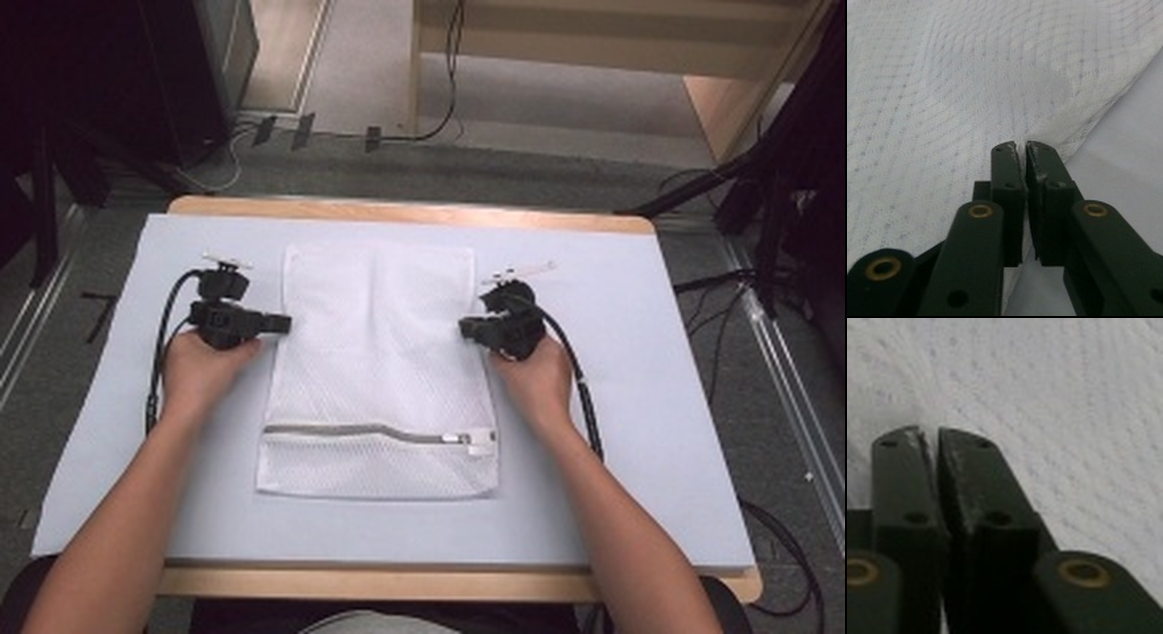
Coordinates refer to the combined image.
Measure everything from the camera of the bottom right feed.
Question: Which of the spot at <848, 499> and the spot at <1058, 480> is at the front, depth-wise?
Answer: It looks like the spot at <848, 499> is nearer.

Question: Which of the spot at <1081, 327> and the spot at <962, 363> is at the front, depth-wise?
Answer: It looks like the spot at <962, 363> is nearer.

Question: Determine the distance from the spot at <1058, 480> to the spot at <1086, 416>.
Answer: 24 millimeters or so.

